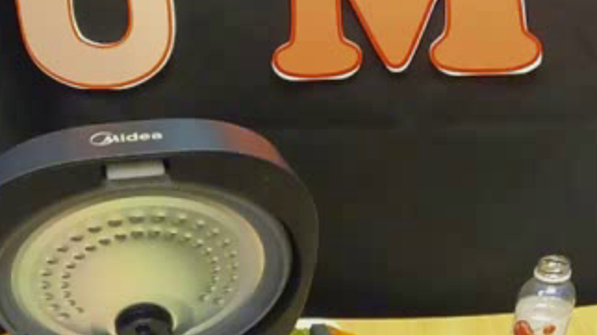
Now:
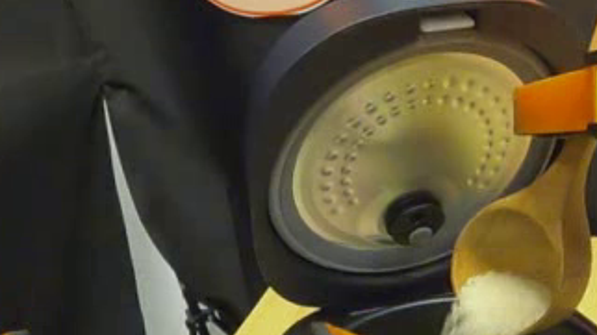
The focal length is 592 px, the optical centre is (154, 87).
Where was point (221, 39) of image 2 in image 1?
[52, 105]
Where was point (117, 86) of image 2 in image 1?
out of view
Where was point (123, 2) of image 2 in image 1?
out of view
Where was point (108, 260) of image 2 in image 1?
out of view
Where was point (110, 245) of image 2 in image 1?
out of view
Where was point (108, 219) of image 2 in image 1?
out of view
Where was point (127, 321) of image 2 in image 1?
out of view
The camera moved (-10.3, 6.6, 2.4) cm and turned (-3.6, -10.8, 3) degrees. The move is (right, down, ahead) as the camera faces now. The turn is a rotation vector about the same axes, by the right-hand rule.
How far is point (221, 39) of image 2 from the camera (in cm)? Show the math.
Same point in image 1: (52, 105)
Lens distortion: too large to triangulate
Depth: about 97.6 cm
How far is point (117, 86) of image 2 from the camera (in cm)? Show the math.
Same point in image 1: out of view, so can't triangulate
Depth: about 108.4 cm
